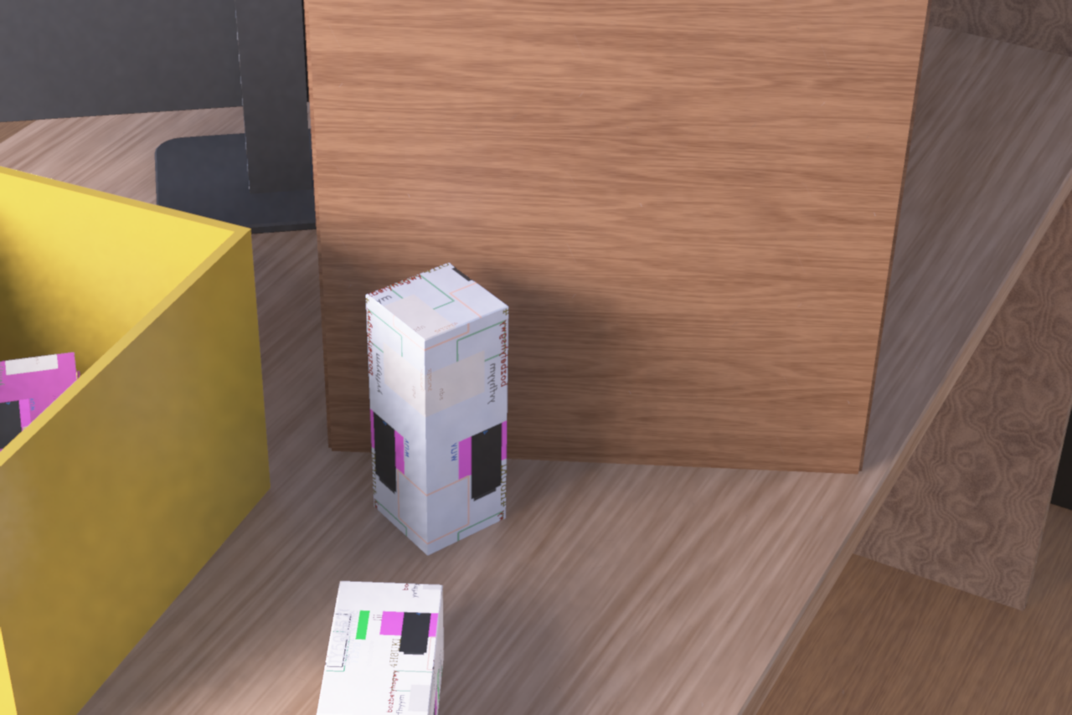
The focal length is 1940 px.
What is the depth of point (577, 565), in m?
1.34
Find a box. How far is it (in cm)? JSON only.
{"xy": [438, 405], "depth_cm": 128.0}
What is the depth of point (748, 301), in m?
1.35
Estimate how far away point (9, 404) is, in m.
1.31
